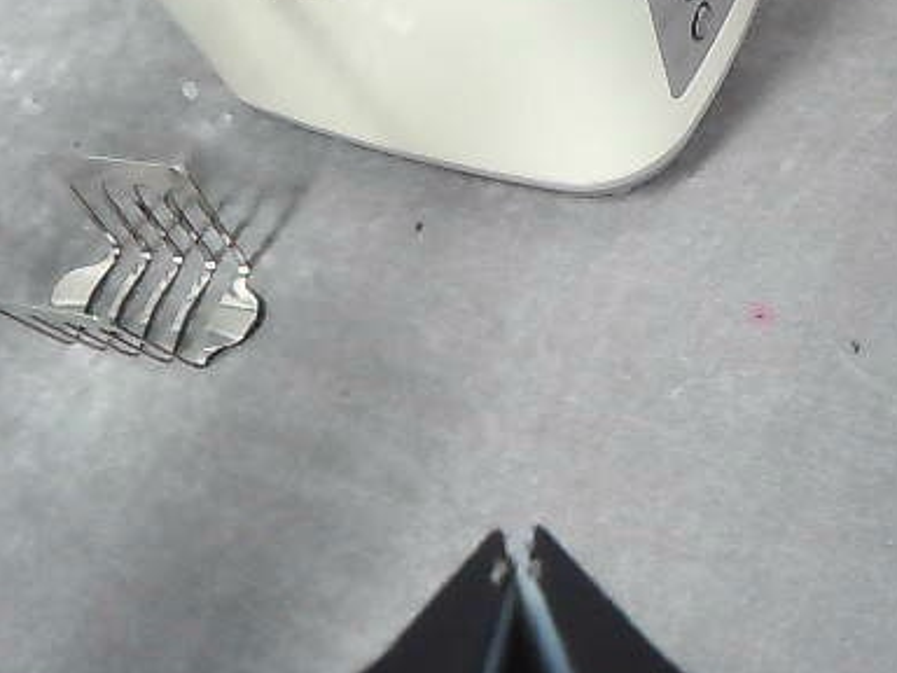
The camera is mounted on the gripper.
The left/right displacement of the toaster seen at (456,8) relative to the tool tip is 2.1 cm left.
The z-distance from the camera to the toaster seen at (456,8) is 35.0 cm.
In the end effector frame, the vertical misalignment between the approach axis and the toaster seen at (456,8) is 5.3 cm up.
